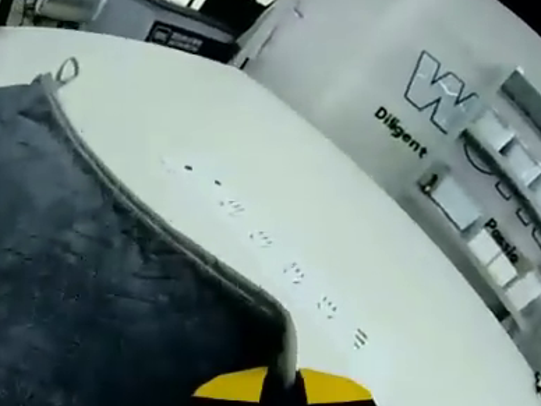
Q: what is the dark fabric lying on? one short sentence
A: The dark fabric is lying on the white table.
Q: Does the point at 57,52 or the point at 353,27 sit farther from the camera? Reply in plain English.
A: the point at 353,27
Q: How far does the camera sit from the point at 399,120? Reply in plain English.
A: It's about 218.3 centimetres away.
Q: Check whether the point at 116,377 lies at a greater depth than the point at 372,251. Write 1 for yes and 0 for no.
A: 0
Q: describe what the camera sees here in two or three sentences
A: A dark cloth item with a raised edge seam and a small loop at one corner lies on a white tabletop, with yellow and black gripper tips at the bottom edge. Some small dark slots or marks run in a line across the white surface. Behind it is a pale wall with lettering, including the word "Diligent", and shelves holding white items.
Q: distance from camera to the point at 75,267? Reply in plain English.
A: The camera is 12.8 centimetres from the point at 75,267.
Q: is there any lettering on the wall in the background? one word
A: Yes
